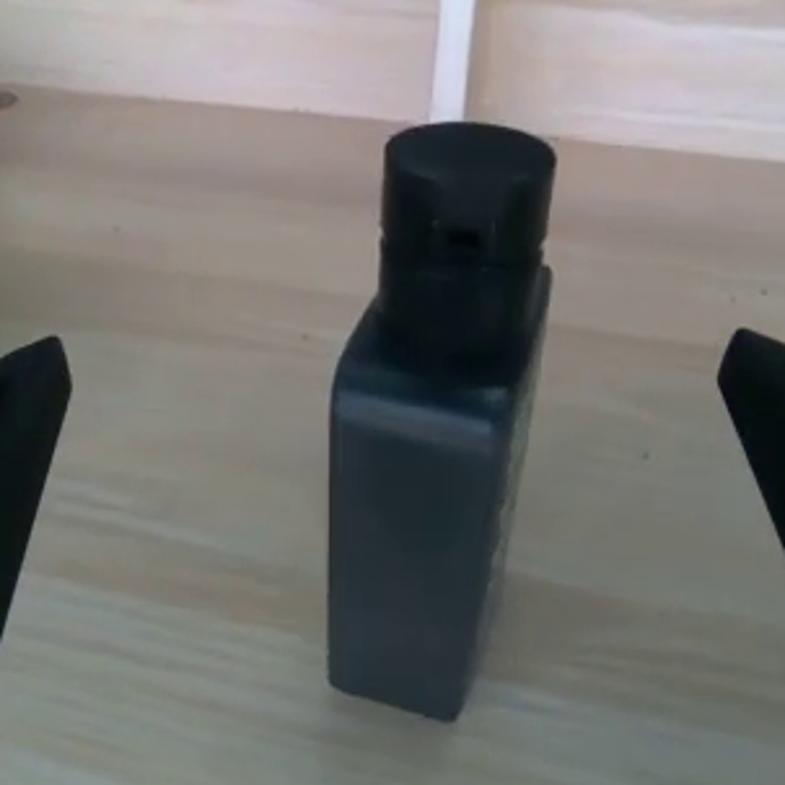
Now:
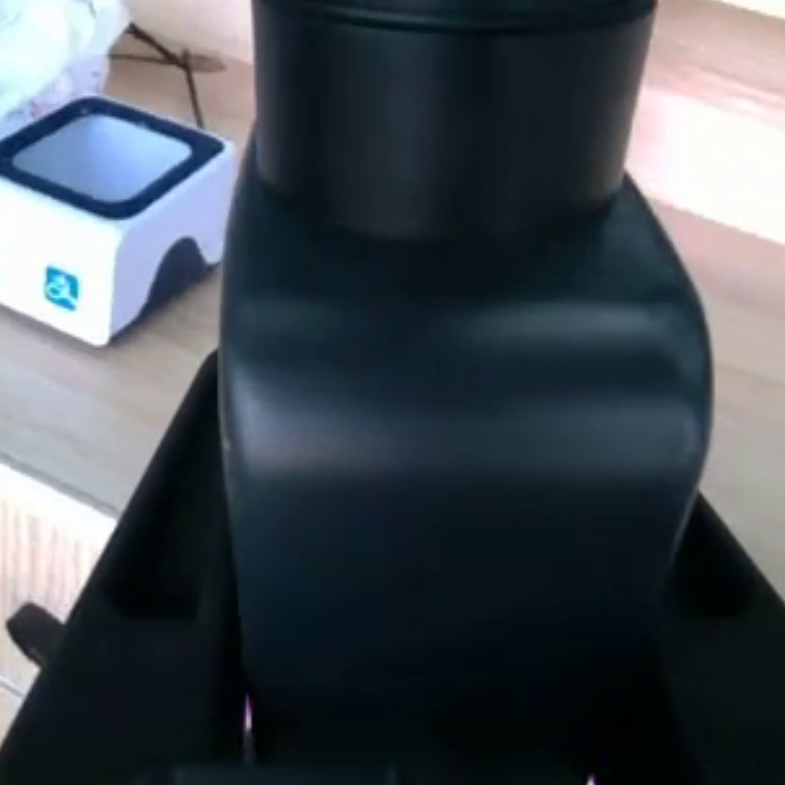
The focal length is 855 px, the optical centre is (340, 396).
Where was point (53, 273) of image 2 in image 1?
out of view
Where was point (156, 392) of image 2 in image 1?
out of view
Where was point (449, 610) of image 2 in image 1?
moved
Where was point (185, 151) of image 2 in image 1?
out of view
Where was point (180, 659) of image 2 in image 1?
on the gripper
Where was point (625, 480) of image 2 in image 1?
on the gripper
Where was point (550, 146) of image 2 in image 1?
on the gripper
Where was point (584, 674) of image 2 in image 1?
on the gripper
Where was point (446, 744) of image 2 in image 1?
on the gripper
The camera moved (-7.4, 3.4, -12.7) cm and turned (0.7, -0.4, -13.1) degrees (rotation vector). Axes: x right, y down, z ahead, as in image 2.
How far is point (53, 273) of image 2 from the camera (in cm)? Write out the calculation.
Match in image 1: out of view, so can't triangulate
Depth ≈ 36.7 cm
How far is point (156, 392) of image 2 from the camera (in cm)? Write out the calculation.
Match in image 1: out of view, so can't triangulate
Depth ≈ 36.8 cm
